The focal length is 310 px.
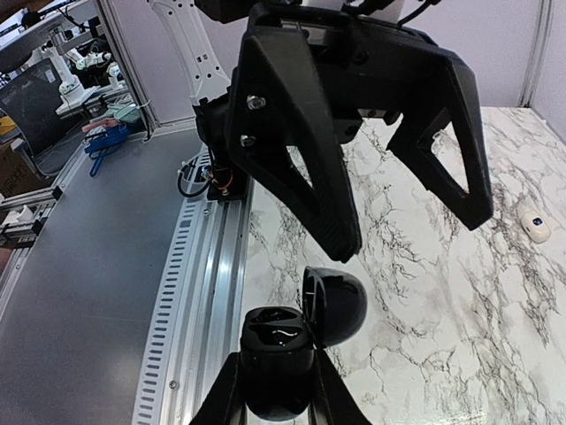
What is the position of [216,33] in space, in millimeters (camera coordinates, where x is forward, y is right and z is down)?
(562, -125, -374)

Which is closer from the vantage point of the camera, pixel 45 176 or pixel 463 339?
pixel 463 339

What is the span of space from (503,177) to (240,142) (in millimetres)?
523

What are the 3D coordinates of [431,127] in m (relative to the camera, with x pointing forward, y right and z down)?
(0.141, 0.082, -0.044)

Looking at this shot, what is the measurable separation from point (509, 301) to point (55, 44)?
3.677ft

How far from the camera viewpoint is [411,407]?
0.25 metres

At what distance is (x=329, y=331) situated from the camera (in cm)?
8.2

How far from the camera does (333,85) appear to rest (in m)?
0.13

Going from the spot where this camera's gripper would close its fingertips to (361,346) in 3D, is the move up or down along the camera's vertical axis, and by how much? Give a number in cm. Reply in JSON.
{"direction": "down", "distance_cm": 10.0}

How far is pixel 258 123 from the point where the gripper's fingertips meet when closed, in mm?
90

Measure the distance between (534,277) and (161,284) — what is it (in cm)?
53.2

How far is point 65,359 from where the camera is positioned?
0.34 meters

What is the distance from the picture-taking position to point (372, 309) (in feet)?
1.10

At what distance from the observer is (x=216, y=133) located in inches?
17.90

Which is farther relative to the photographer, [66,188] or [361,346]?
[66,188]

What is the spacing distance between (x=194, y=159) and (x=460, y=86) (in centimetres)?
55.3

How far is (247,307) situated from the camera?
14.37 inches

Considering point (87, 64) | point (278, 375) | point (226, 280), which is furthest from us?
point (87, 64)

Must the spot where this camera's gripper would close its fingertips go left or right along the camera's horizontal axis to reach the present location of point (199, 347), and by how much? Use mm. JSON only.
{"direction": "left", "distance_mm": 94}

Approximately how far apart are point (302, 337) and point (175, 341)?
0.33 m

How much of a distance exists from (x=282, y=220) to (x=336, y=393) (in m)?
0.39

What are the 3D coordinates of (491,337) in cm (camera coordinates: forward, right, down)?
(27.5, 25.5, 15.0)

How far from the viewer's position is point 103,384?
31.3 cm

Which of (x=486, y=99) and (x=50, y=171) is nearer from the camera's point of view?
(x=486, y=99)

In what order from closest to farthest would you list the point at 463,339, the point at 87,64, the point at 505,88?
the point at 463,339 < the point at 505,88 < the point at 87,64

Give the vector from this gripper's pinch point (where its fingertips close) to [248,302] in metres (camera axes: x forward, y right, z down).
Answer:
(0.276, -0.035, 0.063)

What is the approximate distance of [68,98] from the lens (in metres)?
1.00
